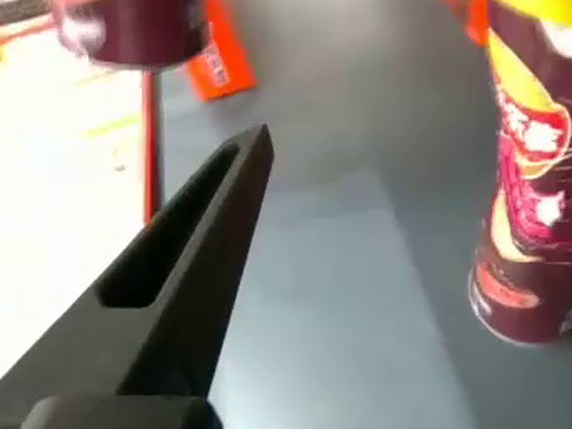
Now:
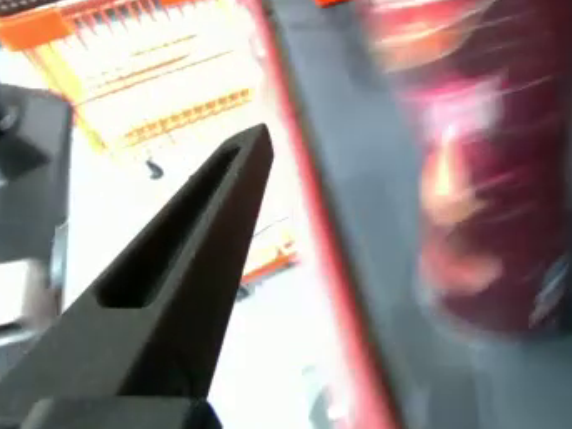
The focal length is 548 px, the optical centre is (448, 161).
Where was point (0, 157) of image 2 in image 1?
out of view
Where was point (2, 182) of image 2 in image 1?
out of view
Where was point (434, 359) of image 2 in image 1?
out of view
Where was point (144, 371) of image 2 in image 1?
on the gripper
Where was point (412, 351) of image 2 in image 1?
out of view
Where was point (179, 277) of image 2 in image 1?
on the gripper
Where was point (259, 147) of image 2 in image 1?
on the gripper
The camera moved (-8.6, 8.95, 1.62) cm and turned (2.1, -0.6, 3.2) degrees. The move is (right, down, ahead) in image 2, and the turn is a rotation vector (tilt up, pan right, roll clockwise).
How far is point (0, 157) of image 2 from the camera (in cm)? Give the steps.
Match in image 1: out of view, so can't triangulate
Depth: about 43.0 cm
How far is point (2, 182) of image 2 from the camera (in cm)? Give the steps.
Match in image 1: out of view, so can't triangulate
Depth: about 42.3 cm
